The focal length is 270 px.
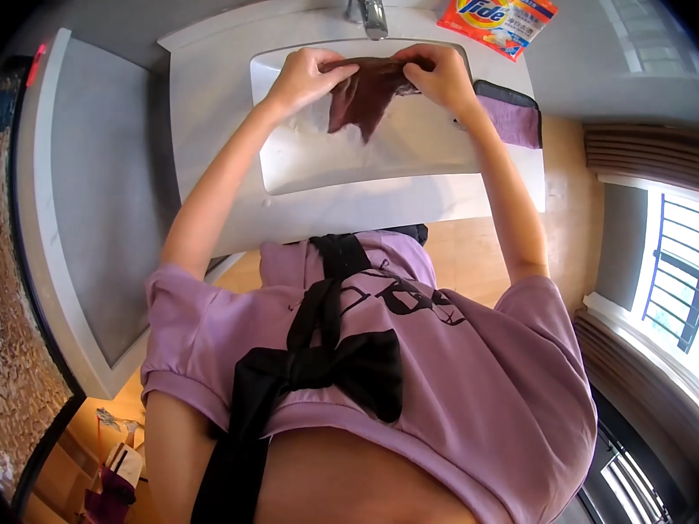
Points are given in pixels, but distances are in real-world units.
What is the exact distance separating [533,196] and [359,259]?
1.460 ft

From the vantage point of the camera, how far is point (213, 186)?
0.827 ft

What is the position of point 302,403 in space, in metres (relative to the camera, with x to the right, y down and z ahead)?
(-0.034, 0.101, 0.171)

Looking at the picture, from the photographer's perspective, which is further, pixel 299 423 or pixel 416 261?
pixel 416 261

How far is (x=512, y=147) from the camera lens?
456 millimetres

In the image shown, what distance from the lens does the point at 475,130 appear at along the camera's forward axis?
25.3 centimetres

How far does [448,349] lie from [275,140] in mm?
486

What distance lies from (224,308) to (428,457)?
0.214 m

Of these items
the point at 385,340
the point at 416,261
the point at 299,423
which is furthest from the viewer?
the point at 416,261

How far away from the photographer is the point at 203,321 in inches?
8.13

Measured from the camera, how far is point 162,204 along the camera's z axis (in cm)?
43.8

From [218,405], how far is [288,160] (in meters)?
0.481

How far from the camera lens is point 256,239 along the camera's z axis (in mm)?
495

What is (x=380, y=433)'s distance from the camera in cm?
14.9

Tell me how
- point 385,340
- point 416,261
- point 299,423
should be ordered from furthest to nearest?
point 416,261 → point 385,340 → point 299,423

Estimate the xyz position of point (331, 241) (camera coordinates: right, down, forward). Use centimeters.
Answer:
(-2.9, -3.4, 43.9)

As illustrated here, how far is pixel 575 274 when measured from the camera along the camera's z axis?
149.0 cm

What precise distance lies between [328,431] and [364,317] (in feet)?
0.361

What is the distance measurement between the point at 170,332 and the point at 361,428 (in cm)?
17.6

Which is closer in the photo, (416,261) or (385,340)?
(385,340)

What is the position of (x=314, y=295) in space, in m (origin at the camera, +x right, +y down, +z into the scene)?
(-0.035, 0.033, 0.267)

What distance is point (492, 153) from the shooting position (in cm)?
25.7
